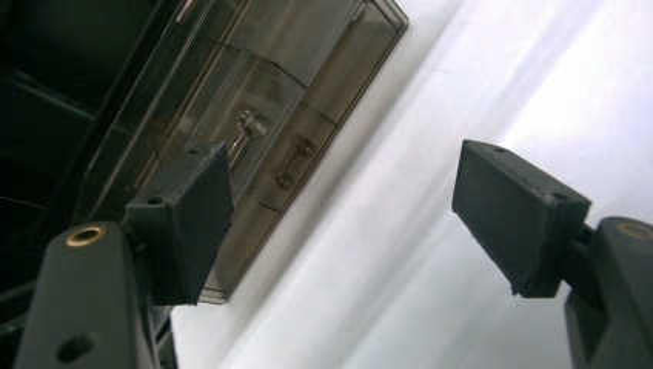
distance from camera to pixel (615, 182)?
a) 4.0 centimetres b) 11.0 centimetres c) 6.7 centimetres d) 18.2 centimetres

b) 11.0 centimetres

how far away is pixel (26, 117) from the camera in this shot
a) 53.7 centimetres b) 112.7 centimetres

b) 112.7 centimetres

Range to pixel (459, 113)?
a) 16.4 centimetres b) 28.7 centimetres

a) 16.4 centimetres

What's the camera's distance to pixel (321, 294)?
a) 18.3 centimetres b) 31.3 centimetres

a) 18.3 centimetres

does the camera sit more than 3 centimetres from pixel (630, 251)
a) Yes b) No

a) Yes

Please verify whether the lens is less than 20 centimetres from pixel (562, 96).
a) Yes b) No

a) Yes

